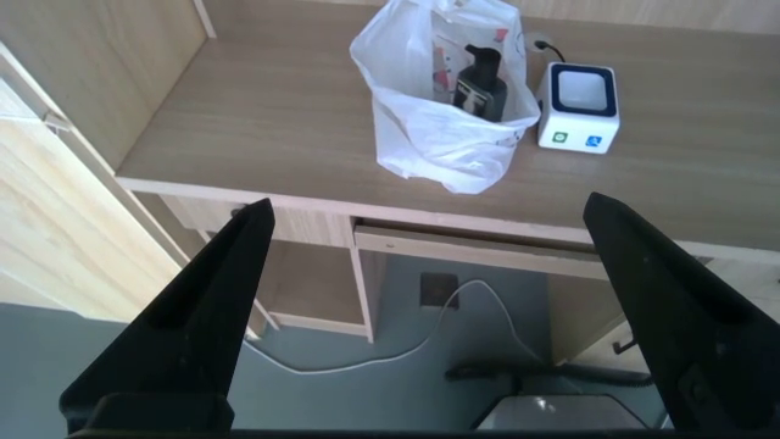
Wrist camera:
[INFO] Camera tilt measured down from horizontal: 55 deg
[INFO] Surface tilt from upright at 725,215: 90 deg
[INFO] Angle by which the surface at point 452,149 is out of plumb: 31 deg
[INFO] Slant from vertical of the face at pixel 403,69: 67 deg
